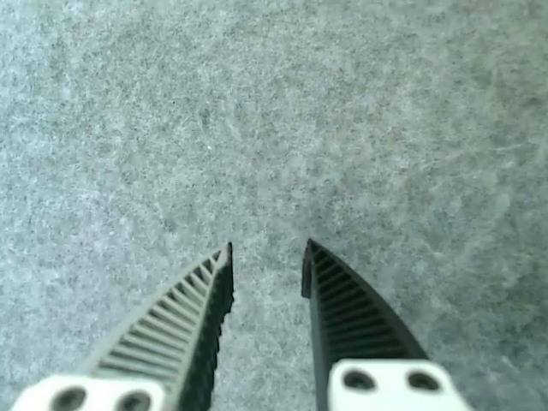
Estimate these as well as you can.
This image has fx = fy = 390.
Find the distance between the spot at (349, 364) and the camera.
around 3.0 in
Find the distance between the spot at (299, 297) and the camera.
around 6.1 in
Find the distance between the spot at (153, 80) and the camera.
around 6.8 in
Find the distance between the spot at (377, 78) and the camera.
around 6.1 in
Find the distance between the spot at (338, 92) and the camera.
around 6.2 in
Find the distance between the spot at (479, 156) and the camera.
around 5.7 in
